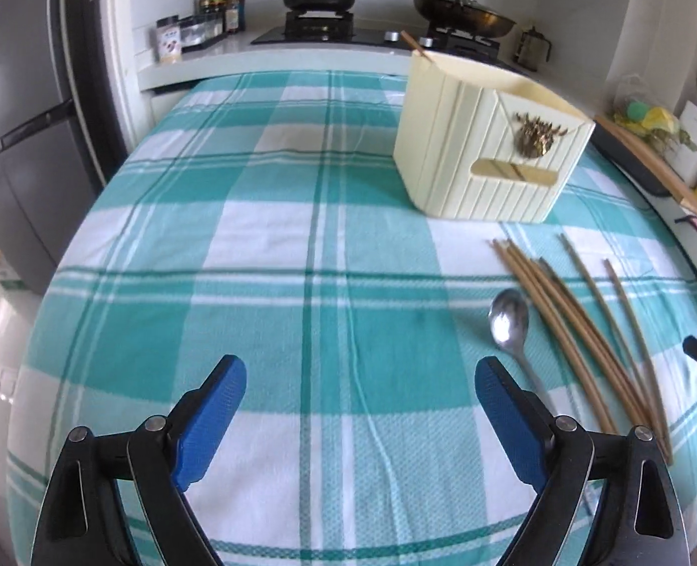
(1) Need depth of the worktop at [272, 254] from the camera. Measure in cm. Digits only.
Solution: 21.7
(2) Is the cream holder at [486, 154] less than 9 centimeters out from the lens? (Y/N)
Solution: N
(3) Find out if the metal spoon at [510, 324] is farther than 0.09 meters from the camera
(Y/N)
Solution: Y
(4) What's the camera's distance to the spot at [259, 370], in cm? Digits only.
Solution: 16.5
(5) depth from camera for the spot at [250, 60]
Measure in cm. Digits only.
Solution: 46.8
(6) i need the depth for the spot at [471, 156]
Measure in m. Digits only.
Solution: 0.206
